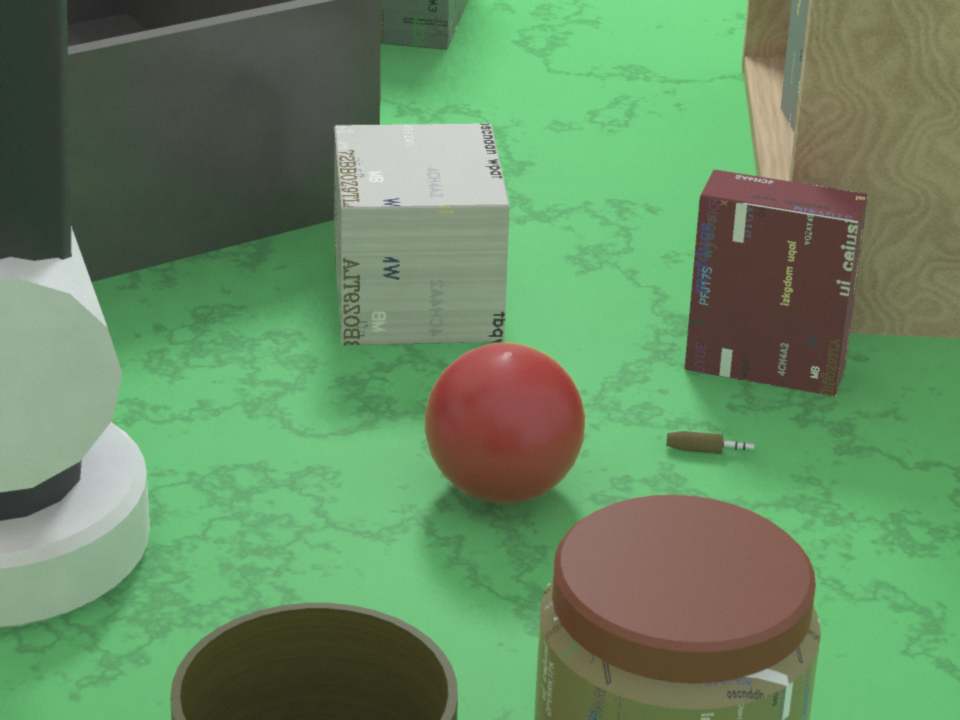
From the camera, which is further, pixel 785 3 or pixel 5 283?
pixel 785 3

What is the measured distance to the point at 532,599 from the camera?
903mm

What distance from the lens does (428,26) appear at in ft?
4.451

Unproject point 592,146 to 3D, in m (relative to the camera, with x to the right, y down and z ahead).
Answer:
(0.062, -0.117, 1.256)

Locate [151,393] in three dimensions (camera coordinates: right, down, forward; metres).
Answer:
(-0.147, 0.015, 1.025)

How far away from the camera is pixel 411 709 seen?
2.478 feet

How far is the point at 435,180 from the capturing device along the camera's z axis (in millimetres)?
1054

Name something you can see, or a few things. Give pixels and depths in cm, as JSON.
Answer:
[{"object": "box", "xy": [420, 234], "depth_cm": 103.8}]

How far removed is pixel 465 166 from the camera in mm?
1067

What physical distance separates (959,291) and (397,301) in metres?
0.264

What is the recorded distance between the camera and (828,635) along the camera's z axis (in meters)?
0.888

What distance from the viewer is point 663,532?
2.281 feet

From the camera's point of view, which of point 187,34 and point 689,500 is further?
point 187,34

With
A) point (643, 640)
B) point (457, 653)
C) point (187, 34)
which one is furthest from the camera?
point (187, 34)

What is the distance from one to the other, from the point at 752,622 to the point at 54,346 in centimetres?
29.9

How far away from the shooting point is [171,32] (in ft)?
3.515

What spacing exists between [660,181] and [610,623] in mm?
594

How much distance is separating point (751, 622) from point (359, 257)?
0.424 meters
